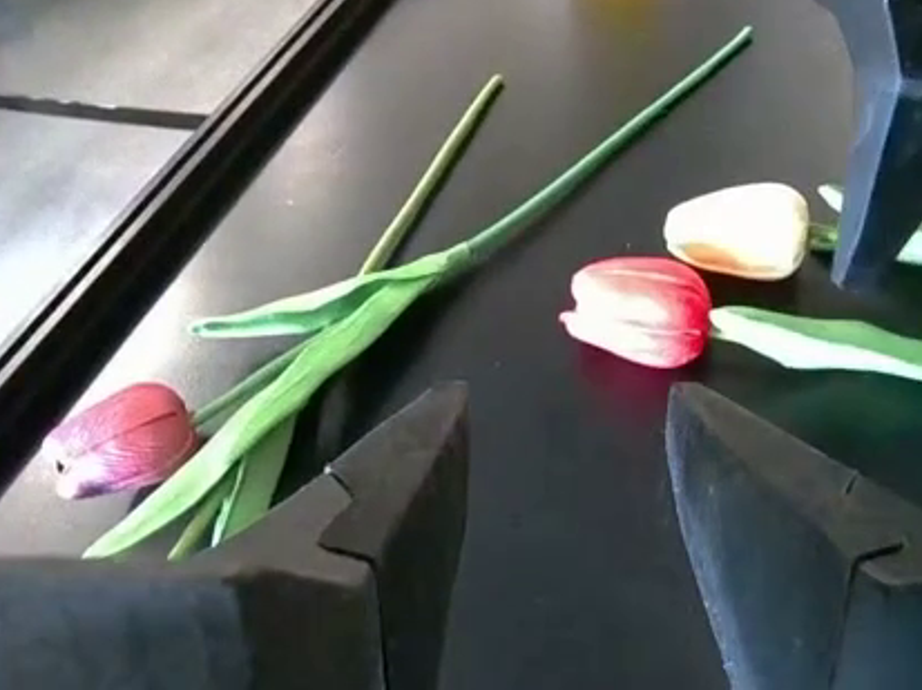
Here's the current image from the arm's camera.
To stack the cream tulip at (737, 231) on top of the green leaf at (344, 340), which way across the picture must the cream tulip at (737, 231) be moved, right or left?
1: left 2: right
1: left
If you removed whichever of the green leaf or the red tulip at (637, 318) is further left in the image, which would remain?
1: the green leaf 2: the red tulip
2: the red tulip
